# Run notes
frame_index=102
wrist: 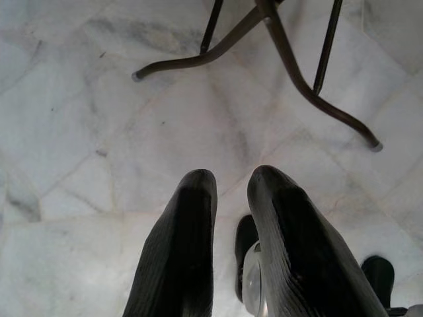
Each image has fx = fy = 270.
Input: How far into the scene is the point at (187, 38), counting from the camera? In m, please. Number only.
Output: 0.722
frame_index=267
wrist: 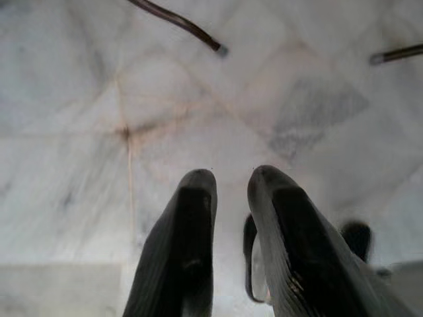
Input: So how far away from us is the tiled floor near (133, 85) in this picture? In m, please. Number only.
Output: 0.688
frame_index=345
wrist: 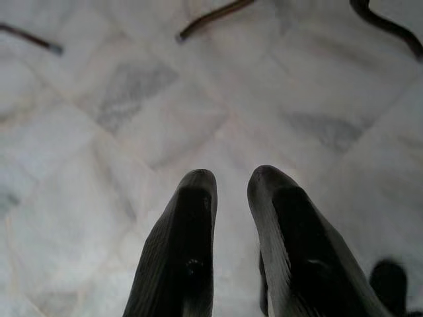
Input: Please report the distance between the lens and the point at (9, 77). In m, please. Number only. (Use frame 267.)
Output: 0.793
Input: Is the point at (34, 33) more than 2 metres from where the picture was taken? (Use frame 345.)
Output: no
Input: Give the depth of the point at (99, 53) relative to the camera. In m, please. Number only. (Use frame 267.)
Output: 0.723
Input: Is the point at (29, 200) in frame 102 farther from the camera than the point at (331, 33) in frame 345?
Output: no
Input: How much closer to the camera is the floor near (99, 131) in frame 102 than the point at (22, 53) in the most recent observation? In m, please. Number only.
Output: 0.139
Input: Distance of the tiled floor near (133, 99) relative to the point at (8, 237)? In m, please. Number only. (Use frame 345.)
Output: 0.515
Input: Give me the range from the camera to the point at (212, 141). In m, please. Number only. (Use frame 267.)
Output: 0.664
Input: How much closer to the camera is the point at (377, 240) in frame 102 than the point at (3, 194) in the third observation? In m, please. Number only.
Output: 0.156
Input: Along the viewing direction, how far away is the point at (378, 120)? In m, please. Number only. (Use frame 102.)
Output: 0.666
